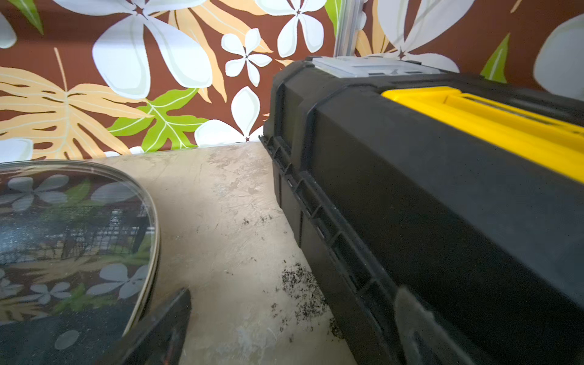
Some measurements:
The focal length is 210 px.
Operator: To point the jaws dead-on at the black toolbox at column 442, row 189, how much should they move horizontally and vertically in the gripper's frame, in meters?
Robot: 0.059 meters right / 0.049 meters up
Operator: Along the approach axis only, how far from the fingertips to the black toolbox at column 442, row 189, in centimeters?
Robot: 0.9 centimeters
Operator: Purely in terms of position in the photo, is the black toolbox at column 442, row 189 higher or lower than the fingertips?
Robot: higher
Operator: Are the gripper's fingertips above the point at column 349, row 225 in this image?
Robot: no
